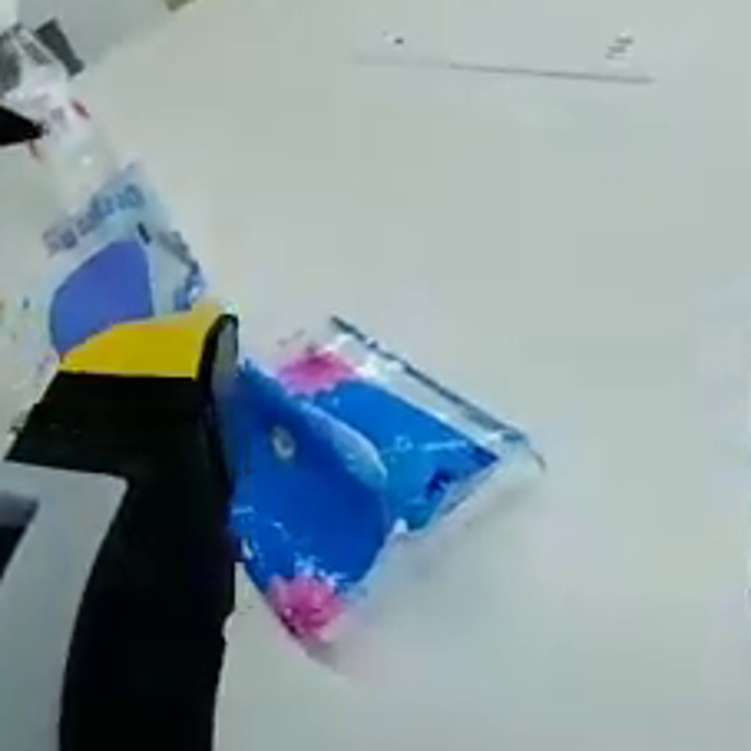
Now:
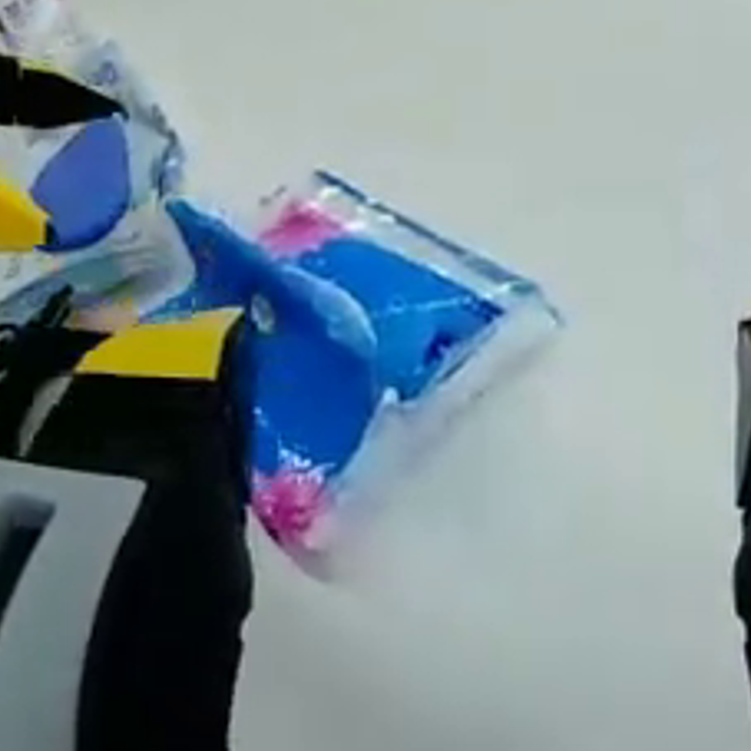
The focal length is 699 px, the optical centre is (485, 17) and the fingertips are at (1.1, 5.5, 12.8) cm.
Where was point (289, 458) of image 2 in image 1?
[306, 567]
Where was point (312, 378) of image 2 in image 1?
[330, 506]
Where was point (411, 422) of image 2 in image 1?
[416, 546]
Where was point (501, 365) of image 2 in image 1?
[493, 501]
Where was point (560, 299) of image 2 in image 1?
[545, 448]
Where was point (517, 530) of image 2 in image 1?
[503, 636]
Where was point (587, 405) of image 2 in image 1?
[565, 538]
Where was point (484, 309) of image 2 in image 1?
[479, 454]
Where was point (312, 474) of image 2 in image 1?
[327, 581]
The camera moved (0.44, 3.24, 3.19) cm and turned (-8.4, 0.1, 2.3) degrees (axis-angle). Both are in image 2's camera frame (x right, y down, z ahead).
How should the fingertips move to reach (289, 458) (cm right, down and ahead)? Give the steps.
Match in image 1: (306, 567)
Lens distortion: too large to triangulate
Estimated depth ≈ 16.6 cm
Right of the camera ≈ -5.6 cm
Down from the camera ≈ 12.7 cm
From the fingertips = (right, down, depth) - fingertips = (-5.6, 12.7, 16.6) - (1.1, 5.5, 12.8) = (-6.7, 7.2, 3.8) cm
Between the fingers? no
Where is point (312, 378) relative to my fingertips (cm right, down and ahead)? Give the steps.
Match in image 1: (330, 506)
Lens distortion: too large to triangulate
Estimated depth ≈ 18.3 cm
Right of the camera ≈ -5.1 cm
Down from the camera ≈ 10.7 cm
From the fingertips = (right, down, depth) - fingertips = (-5.1, 10.7, 18.3) - (1.1, 5.5, 12.8) = (-6.2, 5.2, 5.5) cm
Between the fingers? no
